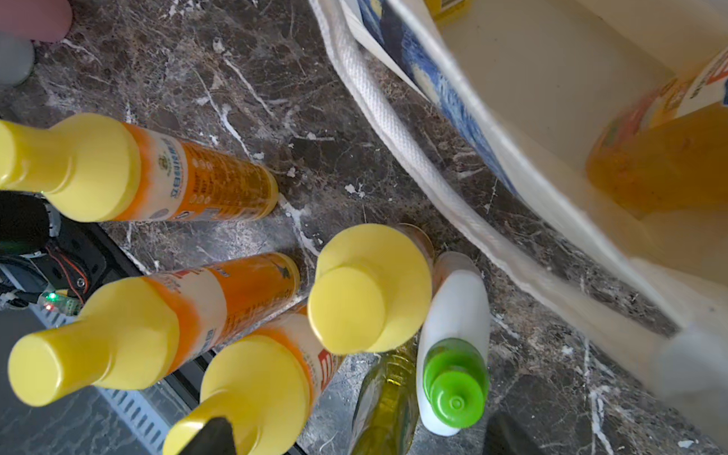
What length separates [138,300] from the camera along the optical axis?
189 mm

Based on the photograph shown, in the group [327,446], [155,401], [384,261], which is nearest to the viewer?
[384,261]

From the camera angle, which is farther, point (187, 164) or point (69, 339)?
point (187, 164)

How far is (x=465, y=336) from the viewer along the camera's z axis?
0.635 ft

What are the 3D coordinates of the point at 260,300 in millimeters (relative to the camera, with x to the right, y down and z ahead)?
(-80, 52, 287)

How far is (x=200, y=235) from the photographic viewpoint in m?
0.400

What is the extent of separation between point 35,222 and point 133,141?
30.9 cm

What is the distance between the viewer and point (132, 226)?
415 mm

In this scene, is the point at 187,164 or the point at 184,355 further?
the point at 187,164

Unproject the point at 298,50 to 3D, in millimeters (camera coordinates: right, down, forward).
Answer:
(-66, -167, 376)

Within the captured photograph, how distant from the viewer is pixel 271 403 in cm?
16.8

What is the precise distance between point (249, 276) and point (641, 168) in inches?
11.16

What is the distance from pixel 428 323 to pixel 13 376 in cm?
18.7

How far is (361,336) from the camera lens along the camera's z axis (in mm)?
126

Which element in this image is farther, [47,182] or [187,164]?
[187,164]

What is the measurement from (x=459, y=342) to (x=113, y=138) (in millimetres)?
199

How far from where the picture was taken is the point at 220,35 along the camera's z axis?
1.284 ft

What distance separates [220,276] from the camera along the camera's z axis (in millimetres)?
251

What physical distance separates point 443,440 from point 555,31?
1.177 feet

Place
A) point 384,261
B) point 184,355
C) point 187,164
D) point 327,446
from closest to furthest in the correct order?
1. point 384,261
2. point 184,355
3. point 187,164
4. point 327,446

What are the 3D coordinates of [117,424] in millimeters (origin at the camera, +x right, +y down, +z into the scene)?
(-276, 205, 418)

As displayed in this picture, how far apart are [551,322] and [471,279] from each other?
0.175 m

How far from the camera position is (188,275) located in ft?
0.752
